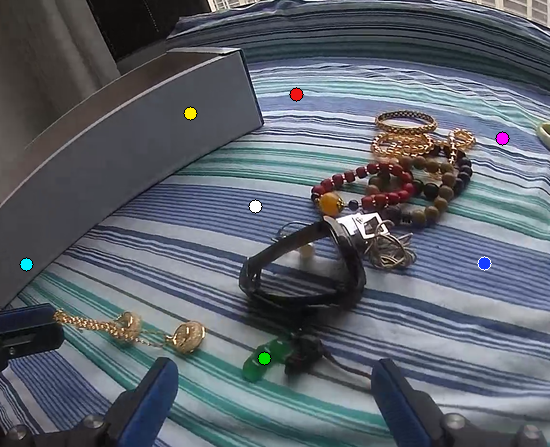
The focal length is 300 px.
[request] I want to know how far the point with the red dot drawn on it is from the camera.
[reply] 37.5 centimeters.
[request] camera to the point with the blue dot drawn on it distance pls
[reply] 15.1 centimeters.
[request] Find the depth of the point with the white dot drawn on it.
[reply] 22.9 centimeters.
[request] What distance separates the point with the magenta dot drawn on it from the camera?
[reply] 23.6 centimeters.
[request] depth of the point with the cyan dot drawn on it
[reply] 25.2 centimeters.
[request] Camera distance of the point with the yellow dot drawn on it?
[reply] 28.3 centimeters.
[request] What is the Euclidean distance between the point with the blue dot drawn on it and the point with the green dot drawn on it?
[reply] 14.7 centimeters.
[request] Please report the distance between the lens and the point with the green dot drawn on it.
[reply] 14.2 centimeters.
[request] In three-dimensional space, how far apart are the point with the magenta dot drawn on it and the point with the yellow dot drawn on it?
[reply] 32.7 centimeters.
